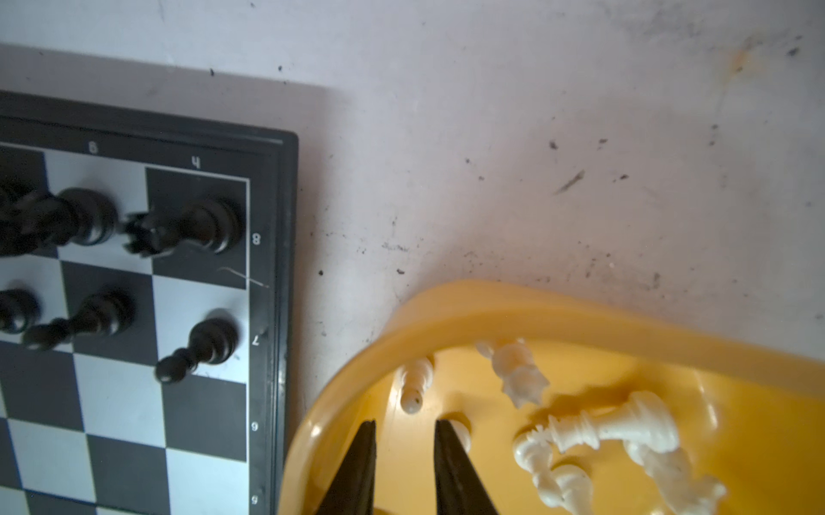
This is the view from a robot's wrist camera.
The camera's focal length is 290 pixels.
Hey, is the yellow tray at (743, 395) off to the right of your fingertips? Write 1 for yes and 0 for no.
1
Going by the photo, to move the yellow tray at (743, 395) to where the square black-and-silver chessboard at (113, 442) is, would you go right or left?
Left.
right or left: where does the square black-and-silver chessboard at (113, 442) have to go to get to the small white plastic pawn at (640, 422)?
Right.
